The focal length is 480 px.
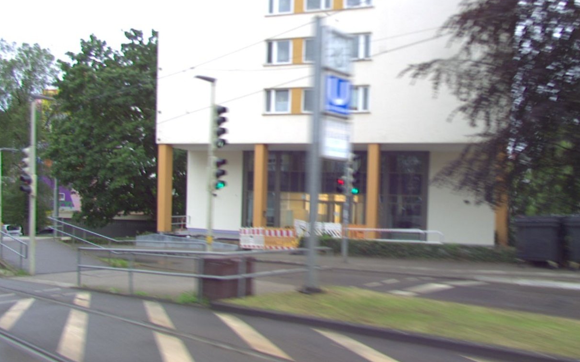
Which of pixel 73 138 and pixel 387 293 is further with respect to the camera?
pixel 73 138

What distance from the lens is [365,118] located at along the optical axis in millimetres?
24905

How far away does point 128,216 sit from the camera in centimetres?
4779

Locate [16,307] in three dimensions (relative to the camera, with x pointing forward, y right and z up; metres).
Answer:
(9.65, -5.20, -2.37)

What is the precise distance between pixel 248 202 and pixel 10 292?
19.1 meters

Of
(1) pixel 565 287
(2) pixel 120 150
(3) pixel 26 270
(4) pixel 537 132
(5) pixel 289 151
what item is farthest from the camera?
(2) pixel 120 150

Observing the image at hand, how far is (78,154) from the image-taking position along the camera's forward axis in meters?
37.5

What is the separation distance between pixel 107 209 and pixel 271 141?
18.5m

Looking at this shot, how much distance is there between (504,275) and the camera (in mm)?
12061

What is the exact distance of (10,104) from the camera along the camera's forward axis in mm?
48626

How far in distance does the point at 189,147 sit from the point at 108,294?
60.6ft

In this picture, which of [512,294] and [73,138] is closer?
[512,294]

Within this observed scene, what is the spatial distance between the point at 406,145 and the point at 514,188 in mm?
8671

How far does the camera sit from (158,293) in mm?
10999

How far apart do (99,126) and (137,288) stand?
28715mm

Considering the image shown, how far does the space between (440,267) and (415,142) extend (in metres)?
10.2

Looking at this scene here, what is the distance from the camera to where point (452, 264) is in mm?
14699

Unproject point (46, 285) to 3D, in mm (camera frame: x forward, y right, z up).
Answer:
(13349, -6432, -2724)

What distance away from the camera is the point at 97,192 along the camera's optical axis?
40.3 meters

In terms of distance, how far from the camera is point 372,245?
56.9 ft

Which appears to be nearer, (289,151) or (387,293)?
(387,293)

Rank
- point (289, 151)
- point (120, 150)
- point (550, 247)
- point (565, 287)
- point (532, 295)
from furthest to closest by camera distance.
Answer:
point (120, 150) → point (289, 151) → point (550, 247) → point (565, 287) → point (532, 295)

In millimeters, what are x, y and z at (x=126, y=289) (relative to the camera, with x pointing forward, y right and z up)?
(11821, -3887, -2549)
